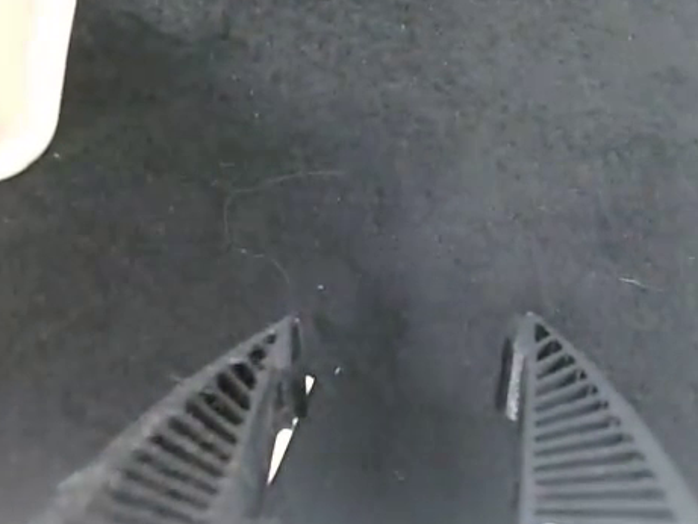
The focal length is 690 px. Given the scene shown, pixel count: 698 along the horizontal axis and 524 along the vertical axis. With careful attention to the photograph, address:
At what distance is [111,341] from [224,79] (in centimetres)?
7.1

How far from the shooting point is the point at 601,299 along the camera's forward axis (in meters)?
0.17

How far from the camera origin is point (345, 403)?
158 millimetres

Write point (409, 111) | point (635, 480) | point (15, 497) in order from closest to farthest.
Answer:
1. point (635, 480)
2. point (15, 497)
3. point (409, 111)

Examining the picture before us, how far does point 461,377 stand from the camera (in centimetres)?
16.3

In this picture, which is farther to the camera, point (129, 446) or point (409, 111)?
point (409, 111)

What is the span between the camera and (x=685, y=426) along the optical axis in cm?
16.6

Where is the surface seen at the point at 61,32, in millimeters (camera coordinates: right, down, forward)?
(-71, -57, 170)

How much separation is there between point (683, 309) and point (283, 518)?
11.0 cm

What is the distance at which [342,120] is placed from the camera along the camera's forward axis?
17.6 centimetres

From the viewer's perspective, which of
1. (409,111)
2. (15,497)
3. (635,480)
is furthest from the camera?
(409,111)

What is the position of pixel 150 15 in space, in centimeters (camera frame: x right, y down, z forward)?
(-5.1, -6.3, 17.7)

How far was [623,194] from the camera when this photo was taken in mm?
180

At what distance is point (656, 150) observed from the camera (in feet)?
0.60

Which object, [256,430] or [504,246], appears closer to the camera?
[256,430]

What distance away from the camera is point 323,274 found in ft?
0.54

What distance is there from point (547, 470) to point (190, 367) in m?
0.09

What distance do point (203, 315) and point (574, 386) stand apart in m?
0.08

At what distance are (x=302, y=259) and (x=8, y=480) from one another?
0.08 metres

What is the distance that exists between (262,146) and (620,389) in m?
0.10

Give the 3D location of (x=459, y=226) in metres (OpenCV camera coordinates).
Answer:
(0.028, -0.009, 0.172)

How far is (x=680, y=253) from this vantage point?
0.581 ft
